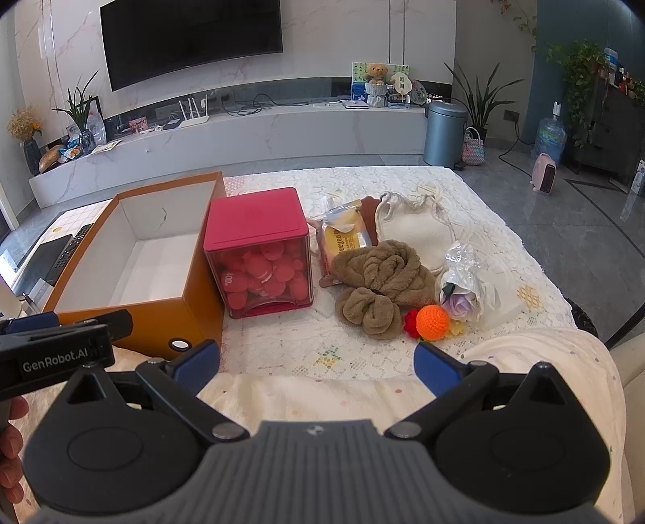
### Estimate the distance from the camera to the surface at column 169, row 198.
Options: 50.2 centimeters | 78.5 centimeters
50.2 centimeters

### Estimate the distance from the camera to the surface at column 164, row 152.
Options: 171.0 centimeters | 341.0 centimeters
171.0 centimeters

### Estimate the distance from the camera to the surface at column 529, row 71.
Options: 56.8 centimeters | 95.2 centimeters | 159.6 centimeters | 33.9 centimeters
159.6 centimeters

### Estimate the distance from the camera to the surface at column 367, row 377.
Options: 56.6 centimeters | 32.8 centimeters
32.8 centimeters

